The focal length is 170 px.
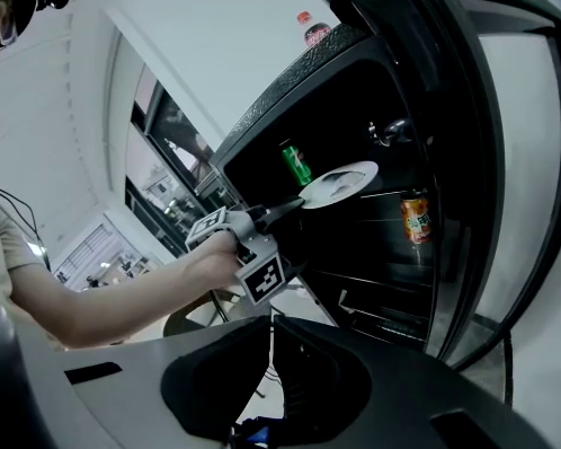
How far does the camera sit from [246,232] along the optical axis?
204mm

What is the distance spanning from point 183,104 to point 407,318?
136.4 centimetres

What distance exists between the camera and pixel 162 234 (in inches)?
115.15

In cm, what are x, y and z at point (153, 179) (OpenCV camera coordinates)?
(-160.6, -59.1, 182.4)

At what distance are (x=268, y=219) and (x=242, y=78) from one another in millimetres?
568

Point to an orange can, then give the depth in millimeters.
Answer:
[417,218], 286 millimeters

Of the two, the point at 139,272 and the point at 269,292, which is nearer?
the point at 269,292

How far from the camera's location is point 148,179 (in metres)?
1.882

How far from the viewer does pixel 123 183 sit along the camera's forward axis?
2125 mm

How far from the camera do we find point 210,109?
624mm

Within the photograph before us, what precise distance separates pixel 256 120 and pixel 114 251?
17.488 ft

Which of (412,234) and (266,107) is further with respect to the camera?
(412,234)

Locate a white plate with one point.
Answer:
[341, 181]

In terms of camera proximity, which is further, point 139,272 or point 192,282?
point 139,272

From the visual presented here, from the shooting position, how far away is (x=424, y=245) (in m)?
0.319

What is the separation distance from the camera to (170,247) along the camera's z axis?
324.8 cm

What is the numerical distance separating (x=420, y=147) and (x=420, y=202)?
0.726 feet

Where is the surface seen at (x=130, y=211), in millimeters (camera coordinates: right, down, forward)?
(-3206, -322, 2889)

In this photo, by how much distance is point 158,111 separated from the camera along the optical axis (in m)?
1.074
